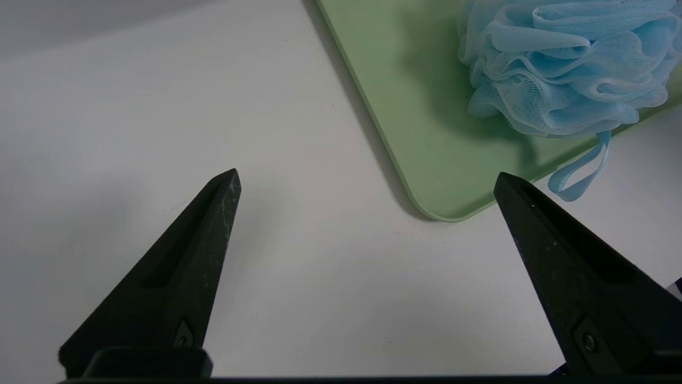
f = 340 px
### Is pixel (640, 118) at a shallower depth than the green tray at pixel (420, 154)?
No.

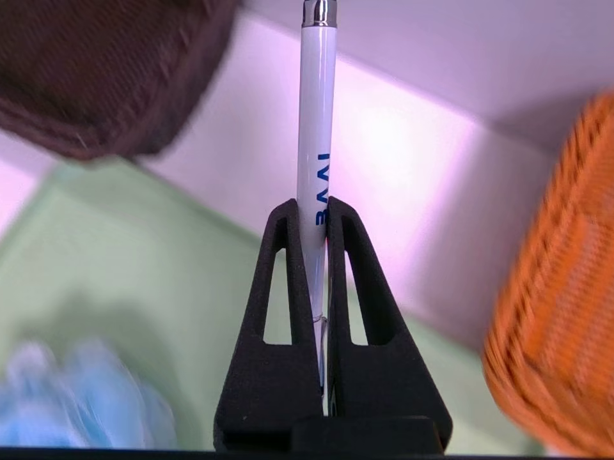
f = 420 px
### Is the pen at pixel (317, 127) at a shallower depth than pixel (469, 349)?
Yes.

